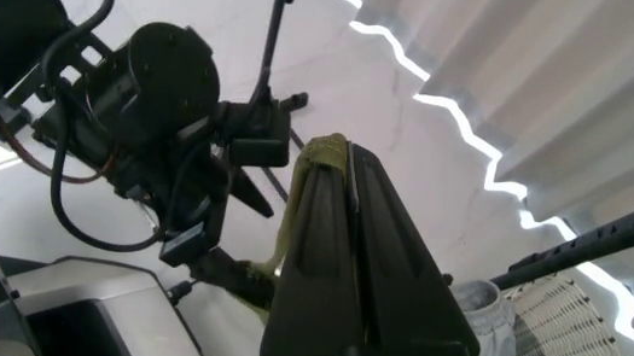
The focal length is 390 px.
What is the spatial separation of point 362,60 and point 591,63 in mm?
740

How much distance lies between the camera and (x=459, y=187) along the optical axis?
132.5cm

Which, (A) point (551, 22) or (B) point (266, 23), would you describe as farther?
(B) point (266, 23)

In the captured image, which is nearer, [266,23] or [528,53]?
[528,53]

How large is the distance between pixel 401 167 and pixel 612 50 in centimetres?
64.4

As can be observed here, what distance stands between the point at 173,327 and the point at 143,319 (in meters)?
0.054

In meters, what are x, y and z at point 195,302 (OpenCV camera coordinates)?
(-0.296, 0.302, 0.946)

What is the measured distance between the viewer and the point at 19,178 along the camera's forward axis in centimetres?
96.7

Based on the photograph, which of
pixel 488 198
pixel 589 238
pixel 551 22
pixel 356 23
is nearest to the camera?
pixel 589 238

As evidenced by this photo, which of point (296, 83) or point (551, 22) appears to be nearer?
point (551, 22)

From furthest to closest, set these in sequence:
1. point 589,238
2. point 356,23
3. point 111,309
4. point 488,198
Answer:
1. point 356,23
2. point 488,198
3. point 111,309
4. point 589,238

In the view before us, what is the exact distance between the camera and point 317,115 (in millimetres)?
1312

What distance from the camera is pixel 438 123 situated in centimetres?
144.3

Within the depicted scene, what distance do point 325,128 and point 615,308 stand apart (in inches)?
43.05

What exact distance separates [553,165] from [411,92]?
0.547m

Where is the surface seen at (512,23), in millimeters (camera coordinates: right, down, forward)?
(598, -473, 1169)

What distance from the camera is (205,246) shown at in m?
0.328

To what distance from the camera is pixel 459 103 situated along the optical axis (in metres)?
1.431

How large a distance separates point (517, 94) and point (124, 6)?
1354 mm

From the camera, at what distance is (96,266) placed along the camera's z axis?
69.9cm

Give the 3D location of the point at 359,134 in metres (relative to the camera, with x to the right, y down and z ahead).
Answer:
(0.144, -0.149, 1.316)

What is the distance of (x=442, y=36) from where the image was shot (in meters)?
1.373

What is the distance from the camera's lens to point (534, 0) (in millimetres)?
1097
